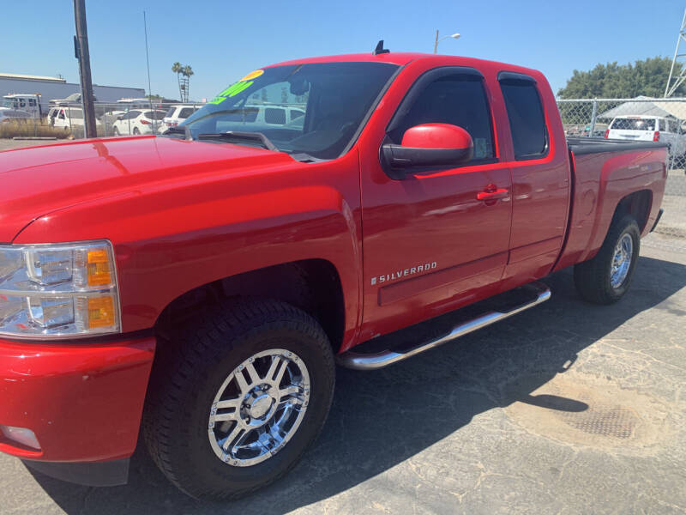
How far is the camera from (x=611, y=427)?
2863 millimetres

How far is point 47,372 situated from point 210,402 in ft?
1.89

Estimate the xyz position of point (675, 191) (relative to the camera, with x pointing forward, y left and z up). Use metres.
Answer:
(11.62, -7.32, 1.44)

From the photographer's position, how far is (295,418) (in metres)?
2.35

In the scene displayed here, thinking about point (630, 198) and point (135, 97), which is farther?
point (135, 97)

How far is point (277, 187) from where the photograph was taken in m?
2.08

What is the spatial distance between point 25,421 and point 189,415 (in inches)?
20.2

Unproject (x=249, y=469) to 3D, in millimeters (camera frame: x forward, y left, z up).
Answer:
(2215, 390, -890)

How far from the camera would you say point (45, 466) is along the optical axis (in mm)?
1875

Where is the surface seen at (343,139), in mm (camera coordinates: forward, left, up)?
(2473, -2, 552)

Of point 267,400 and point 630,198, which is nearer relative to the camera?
point 267,400

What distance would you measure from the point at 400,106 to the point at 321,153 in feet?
1.63

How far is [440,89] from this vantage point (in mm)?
2869

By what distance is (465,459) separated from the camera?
254 cm

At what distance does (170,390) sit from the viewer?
6.18ft

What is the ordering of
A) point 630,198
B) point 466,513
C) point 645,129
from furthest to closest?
point 645,129
point 630,198
point 466,513

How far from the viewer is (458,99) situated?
2.96m

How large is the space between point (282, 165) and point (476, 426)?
172 centimetres

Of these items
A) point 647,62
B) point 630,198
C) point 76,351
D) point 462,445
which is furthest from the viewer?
point 647,62

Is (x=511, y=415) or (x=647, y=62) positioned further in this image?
(x=647, y=62)

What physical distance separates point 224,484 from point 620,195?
365cm

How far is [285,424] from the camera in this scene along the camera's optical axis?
2328mm

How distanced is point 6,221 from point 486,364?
286cm
